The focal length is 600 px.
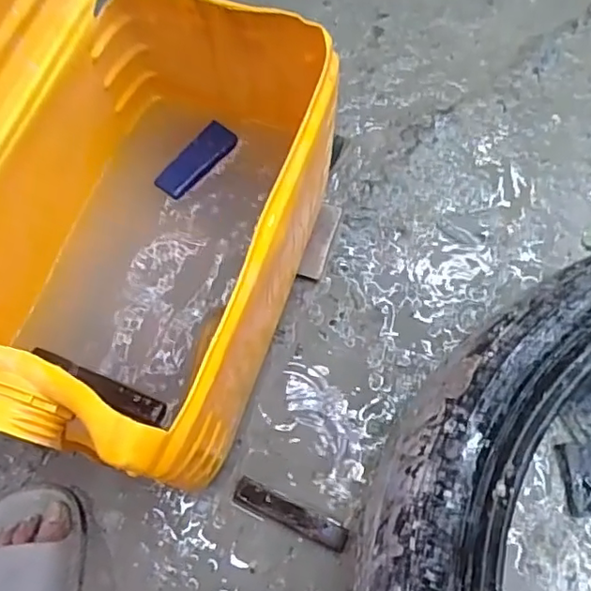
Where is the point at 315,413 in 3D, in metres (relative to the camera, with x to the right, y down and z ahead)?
(0.021, 0.125, 0.632)

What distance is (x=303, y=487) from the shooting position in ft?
1.983

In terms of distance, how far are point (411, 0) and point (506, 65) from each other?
164 mm

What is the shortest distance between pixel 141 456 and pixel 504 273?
1.548ft

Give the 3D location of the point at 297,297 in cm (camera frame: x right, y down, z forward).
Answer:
(0.3, 0.3, 67.8)

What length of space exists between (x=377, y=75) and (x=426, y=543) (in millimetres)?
610

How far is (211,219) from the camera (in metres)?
0.619

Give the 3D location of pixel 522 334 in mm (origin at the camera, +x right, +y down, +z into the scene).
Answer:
(160, 28, 422)

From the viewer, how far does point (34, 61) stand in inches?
19.83

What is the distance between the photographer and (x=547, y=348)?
411 mm

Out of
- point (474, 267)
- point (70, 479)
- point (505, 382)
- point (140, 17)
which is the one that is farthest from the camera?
point (474, 267)

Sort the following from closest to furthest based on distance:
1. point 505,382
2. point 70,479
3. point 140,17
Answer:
point 505,382, point 140,17, point 70,479

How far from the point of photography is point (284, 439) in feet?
2.048

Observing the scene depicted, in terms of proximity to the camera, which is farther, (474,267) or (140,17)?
(474,267)

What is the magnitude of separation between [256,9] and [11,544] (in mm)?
538

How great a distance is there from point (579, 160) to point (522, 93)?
117 millimetres

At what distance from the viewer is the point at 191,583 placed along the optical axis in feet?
1.903

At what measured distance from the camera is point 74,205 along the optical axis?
57.5cm

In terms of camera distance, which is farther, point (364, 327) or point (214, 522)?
point (364, 327)

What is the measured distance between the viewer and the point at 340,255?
69.2cm

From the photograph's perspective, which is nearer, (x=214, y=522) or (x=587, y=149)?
(x=214, y=522)

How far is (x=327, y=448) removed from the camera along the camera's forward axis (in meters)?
0.617

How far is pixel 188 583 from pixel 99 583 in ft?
0.283
